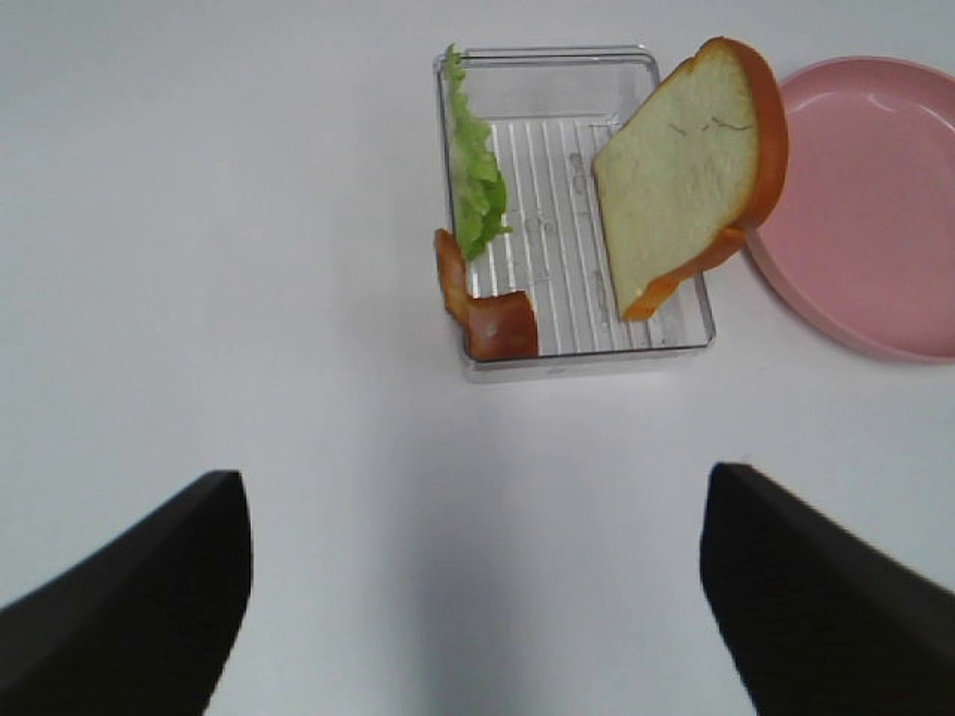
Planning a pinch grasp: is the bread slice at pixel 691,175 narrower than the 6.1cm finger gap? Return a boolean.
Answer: False
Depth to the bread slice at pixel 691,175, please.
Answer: It's about 37cm away.
